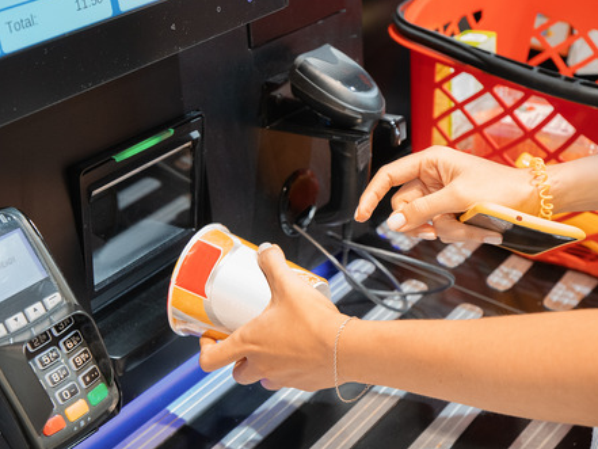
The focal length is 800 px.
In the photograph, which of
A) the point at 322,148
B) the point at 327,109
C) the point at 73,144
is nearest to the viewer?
the point at 73,144

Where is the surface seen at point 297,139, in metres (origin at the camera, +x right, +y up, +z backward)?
(0.00, 0.10, -0.97)

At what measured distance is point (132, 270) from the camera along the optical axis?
81 centimetres

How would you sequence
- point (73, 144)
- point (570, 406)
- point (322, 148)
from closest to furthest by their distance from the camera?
point (570, 406)
point (73, 144)
point (322, 148)

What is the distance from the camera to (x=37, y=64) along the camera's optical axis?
1.83ft

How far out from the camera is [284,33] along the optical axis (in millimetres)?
890

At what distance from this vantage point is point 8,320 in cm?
60

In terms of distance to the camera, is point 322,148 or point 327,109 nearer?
point 327,109

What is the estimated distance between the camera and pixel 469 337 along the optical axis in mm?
553

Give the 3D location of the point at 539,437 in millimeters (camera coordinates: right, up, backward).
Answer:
(243, -217, -838)

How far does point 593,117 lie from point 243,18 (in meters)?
0.43

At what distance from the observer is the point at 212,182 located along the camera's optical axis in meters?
0.87

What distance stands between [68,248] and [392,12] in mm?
638

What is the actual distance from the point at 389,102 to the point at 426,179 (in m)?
0.39

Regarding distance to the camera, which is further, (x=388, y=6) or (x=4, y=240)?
(x=388, y=6)

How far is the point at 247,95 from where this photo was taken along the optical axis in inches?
34.2

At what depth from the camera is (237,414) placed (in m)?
0.86

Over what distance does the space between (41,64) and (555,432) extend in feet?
2.04

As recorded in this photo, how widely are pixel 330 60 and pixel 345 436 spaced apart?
396 millimetres

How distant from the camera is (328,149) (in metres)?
1.03

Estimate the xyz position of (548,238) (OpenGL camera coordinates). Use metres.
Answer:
(0.22, -0.01, -0.75)

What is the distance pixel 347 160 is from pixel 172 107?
0.22 meters

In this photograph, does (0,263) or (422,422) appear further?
(422,422)
